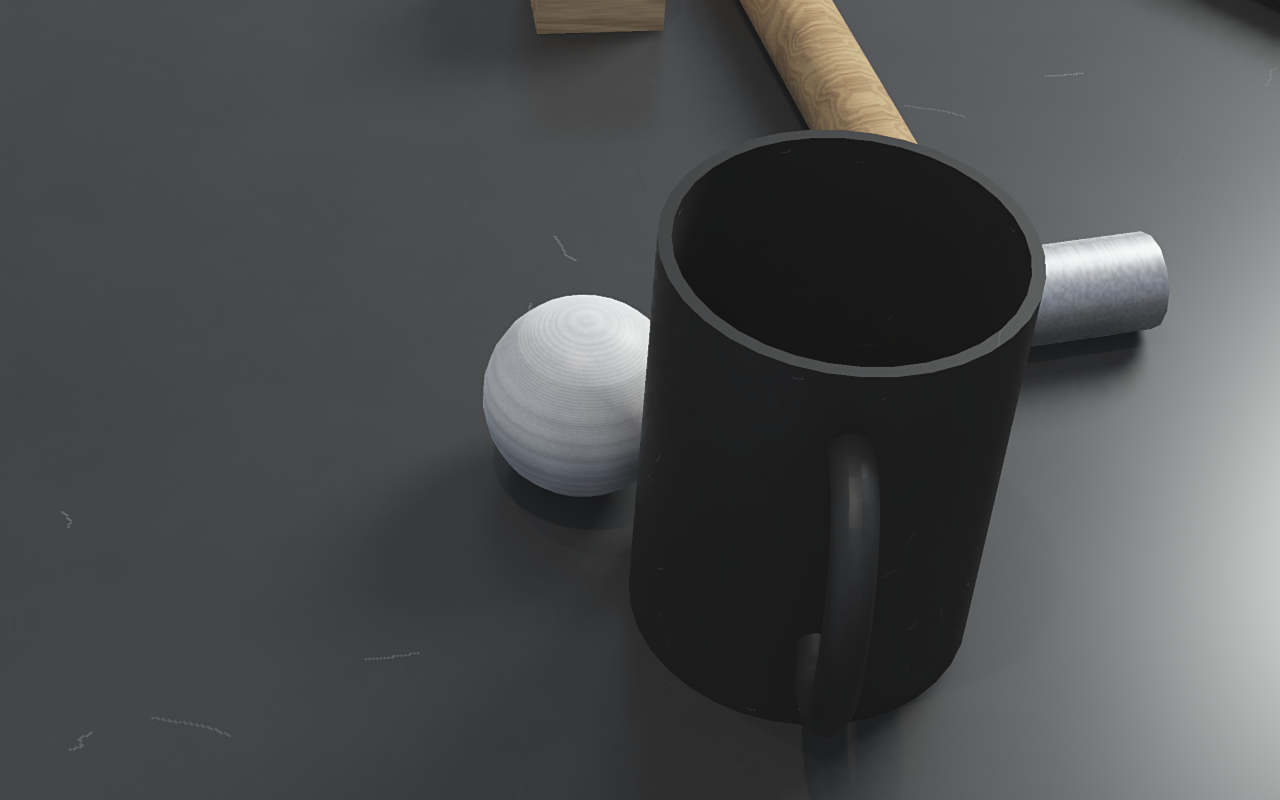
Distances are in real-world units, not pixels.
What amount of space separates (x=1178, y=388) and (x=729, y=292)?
15.3 centimetres

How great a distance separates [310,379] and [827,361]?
0.14 meters

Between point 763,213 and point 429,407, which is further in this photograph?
point 429,407

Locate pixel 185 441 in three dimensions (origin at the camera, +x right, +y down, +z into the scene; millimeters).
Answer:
(-115, 10, 588)

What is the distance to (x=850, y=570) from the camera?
454mm

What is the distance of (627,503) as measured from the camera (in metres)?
0.58

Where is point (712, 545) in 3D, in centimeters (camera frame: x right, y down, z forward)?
(1.6, 3.2, 50.5)

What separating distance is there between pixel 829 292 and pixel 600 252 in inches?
4.75

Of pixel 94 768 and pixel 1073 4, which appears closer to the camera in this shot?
pixel 94 768

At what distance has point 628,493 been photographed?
584mm

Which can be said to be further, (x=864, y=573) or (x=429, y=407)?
(x=429, y=407)

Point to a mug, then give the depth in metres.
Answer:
[819,432], 0.470 metres

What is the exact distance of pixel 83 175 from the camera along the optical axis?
0.67 metres

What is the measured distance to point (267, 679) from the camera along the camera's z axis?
20.98 inches

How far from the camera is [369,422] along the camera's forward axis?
59.7 centimetres

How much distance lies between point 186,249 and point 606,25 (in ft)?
0.54

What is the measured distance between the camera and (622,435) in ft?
1.81

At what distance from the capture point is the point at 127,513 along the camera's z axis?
0.57 m
